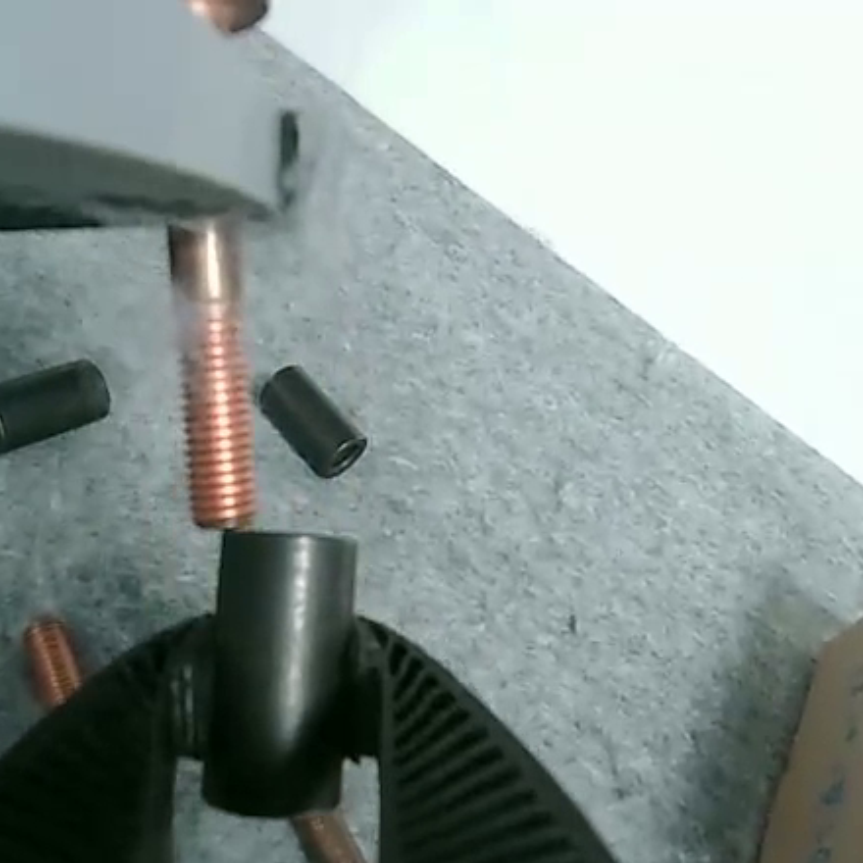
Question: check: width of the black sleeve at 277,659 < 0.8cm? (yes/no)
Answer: No

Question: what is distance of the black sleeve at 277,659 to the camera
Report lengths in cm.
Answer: Around 11.7cm.

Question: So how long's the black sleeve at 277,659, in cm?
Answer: Around 3.6cm, longest side.

